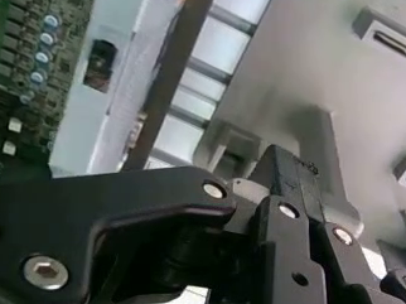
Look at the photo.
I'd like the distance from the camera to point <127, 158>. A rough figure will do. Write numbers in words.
Three hundred eighty-five millimetres
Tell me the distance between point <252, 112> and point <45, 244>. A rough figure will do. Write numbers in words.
Three hundred one millimetres
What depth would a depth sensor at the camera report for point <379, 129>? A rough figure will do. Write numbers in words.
Three hundred sixty-two millimetres
